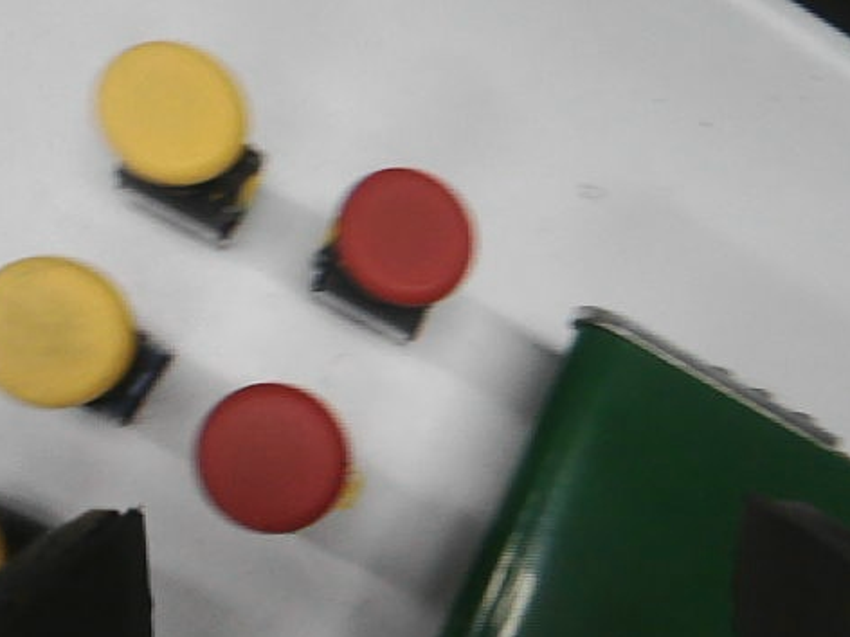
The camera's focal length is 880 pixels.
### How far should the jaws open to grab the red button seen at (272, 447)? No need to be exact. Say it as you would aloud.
Thirty-six millimetres.

